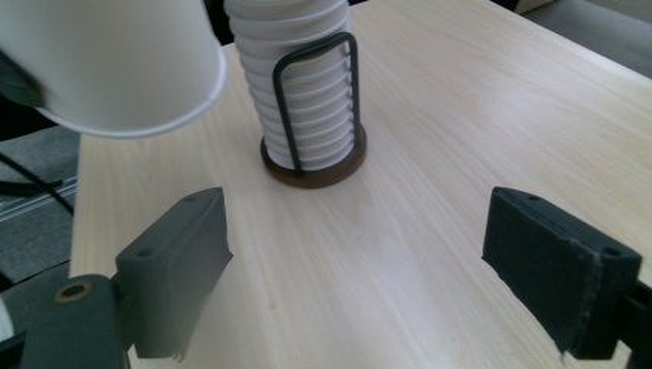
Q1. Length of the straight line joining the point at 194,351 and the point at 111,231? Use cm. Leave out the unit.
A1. 14.5

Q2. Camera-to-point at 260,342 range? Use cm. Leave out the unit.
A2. 22.9

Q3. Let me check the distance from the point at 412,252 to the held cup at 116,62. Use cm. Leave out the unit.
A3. 22.2

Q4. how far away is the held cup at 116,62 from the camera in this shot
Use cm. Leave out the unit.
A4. 11.8

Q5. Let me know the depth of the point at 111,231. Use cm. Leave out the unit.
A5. 30.0

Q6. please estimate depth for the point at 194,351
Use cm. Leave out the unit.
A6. 23.0

